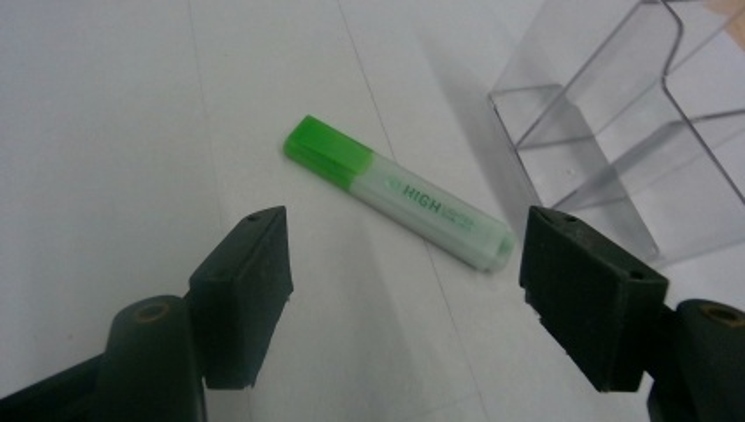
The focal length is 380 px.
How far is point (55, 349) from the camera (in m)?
0.147
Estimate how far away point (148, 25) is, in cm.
21.5
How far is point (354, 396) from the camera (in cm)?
15.7
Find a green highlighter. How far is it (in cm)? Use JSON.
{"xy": [399, 196], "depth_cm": 18.2}
